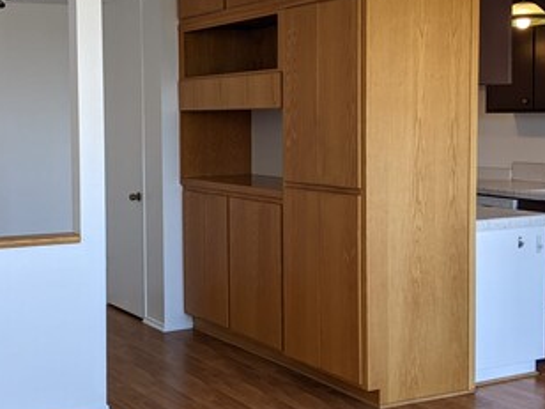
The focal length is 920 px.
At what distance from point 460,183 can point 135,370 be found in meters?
2.01

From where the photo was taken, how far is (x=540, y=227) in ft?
16.4

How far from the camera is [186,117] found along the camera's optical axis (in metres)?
5.89

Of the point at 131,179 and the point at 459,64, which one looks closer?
the point at 459,64

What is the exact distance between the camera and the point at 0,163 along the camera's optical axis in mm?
6556

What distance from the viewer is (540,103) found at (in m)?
6.72

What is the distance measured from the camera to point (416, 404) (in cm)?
447

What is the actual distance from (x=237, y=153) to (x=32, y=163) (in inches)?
64.4

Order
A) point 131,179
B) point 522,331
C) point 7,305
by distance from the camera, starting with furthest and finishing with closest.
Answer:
1. point 131,179
2. point 522,331
3. point 7,305

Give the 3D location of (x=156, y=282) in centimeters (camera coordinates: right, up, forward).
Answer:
(-77, -52, 607)

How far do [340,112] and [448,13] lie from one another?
0.69 metres

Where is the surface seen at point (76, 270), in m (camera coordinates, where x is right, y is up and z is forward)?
(-0.91, -0.30, 4.21)

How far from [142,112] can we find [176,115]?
0.93 ft

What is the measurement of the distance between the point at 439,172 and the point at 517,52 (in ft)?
9.13

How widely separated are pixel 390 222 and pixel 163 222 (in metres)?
2.01

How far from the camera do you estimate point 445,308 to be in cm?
453

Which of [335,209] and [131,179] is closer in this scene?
[335,209]

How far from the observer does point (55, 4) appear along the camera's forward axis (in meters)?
6.61

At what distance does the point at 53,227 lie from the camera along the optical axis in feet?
22.4

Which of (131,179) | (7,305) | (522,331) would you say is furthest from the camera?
(131,179)

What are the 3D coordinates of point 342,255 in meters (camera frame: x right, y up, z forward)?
(0.33, -0.24, 4.43)

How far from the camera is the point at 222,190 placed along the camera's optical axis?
216 inches
